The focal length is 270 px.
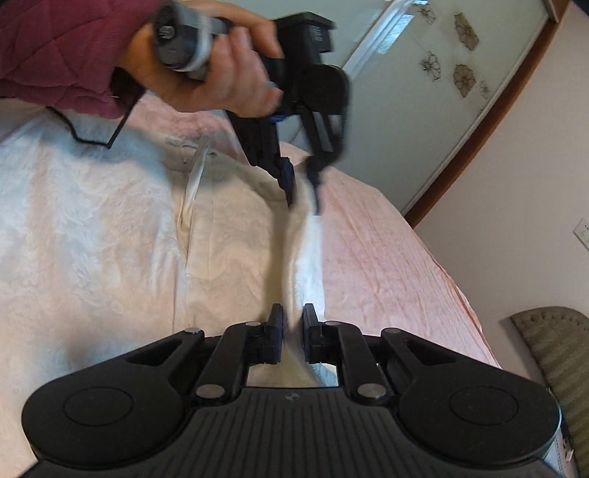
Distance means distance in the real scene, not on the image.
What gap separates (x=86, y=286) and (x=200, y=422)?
11.3cm

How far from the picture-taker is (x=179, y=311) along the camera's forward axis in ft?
0.45

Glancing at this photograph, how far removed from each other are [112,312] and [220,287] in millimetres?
70

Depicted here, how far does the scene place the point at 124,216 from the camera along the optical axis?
16.2 centimetres

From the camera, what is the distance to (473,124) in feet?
3.35

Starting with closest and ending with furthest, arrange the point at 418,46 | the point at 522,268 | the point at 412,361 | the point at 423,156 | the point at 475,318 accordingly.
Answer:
the point at 412,361 < the point at 475,318 < the point at 418,46 < the point at 522,268 < the point at 423,156

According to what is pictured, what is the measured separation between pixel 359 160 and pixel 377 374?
103.6 cm

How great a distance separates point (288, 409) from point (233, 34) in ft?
0.60

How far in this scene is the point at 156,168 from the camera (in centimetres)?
21.7

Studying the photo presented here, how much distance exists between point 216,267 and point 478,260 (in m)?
1.23

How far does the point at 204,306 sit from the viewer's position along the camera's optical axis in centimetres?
14.9

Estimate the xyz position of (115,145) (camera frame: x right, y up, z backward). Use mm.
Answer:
(-165, 95, -206)

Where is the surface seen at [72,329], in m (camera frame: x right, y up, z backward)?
(-0.106, -0.040, -0.097)

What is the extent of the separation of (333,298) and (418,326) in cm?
13.4

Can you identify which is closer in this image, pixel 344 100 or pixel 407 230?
pixel 344 100

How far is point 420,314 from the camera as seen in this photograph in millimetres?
318

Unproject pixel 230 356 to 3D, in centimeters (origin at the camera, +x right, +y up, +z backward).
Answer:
(-1.8, -3.1, -7.3)

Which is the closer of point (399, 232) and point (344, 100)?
point (344, 100)

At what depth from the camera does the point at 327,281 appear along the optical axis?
0.26m

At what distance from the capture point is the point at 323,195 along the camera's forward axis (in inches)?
15.41

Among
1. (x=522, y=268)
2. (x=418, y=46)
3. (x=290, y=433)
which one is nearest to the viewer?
(x=290, y=433)

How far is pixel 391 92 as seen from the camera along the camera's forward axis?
81.9cm

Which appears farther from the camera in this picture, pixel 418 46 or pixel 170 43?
pixel 418 46
